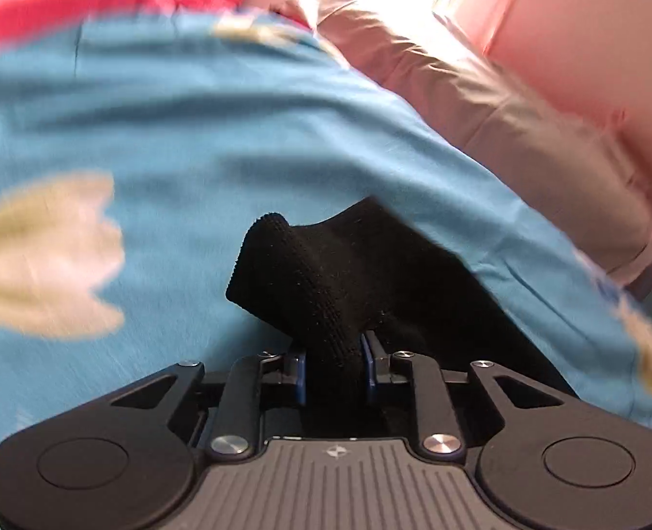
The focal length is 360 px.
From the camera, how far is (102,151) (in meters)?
0.216

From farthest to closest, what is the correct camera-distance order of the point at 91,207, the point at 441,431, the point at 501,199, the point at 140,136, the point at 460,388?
the point at 501,199
the point at 140,136
the point at 91,207
the point at 460,388
the point at 441,431

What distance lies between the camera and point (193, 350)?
160 millimetres

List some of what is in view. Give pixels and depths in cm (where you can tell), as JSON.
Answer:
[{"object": "black pants", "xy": [356, 276]}, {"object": "pink wall", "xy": [618, 10]}, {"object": "blue tulip-print sheet", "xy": [182, 141], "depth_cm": 24.6}]

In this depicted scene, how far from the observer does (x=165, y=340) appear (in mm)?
157

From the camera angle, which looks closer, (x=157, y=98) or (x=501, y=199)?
(x=157, y=98)

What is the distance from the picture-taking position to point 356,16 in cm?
75.2

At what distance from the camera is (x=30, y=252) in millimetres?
150

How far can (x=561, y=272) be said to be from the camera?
0.287 meters

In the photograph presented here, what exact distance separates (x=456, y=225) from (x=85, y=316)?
0.265 meters

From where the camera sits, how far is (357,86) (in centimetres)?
36.5

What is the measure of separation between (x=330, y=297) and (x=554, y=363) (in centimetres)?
21.7

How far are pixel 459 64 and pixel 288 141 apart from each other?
0.724 m

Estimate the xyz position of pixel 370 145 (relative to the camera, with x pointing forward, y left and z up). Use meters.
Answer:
(0.294, -0.037, 0.100)

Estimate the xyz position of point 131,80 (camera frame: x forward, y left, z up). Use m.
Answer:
(0.262, 0.177, 0.164)

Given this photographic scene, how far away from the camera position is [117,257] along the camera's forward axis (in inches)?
6.80

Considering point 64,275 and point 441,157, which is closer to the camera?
point 64,275

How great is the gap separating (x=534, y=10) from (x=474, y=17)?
25.2cm
